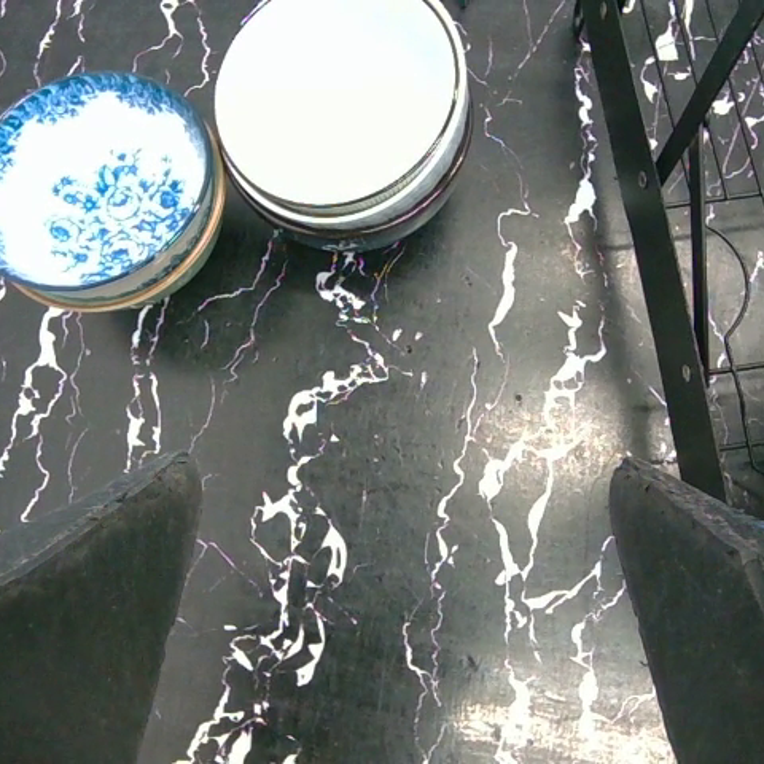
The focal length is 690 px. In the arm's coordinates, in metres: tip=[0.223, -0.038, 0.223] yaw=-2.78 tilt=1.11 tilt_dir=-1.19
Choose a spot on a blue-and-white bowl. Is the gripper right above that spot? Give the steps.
Blue-and-white bowl: at (91, 175)
Spot straight below the gripper: (427, 516)
Error right in the image ≈ -0.171 m
Error up in the image ≈ 0.169 m
Image right, in the arm's axes = (cos(yaw), sin(yaw)) = (cos(-2.78), sin(-2.78)) = (-0.935, -0.354)
Image up, in the arm's axes = (-sin(yaw), cos(yaw)) = (0.354, -0.935)
Move = error right × image right + error up × image up = -0.171 × (-0.935, -0.354) + 0.169 × (0.354, -0.935) = (0.220, -0.097) m
New position = tip + move = (0.223, -0.038) + (0.220, -0.097) = (0.443, -0.135) m
Distance to move = √(0.220² + (-0.097)²) = 0.240 m
Lined up (within 0.02 m)? 0.240 ≥ 0.02, so no
